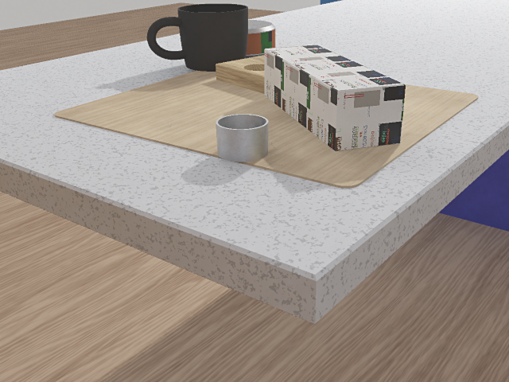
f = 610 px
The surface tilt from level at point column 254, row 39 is 90 deg.
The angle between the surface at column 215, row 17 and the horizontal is 90 deg.
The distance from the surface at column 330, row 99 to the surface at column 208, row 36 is 11 in.
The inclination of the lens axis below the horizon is 24 deg.
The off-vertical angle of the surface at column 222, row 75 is 0 deg.
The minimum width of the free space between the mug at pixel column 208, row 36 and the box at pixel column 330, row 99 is 4 in.
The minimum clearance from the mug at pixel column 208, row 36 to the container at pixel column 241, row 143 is 9 in.
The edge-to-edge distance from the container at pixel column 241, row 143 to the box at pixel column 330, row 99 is 2 in.
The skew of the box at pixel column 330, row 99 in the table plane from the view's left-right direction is 73 deg.
